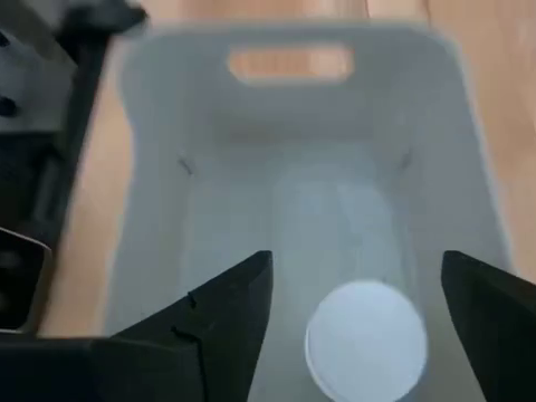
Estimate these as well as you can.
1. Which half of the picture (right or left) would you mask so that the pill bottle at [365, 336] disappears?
right
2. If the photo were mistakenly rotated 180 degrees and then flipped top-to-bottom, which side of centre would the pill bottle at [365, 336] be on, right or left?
left
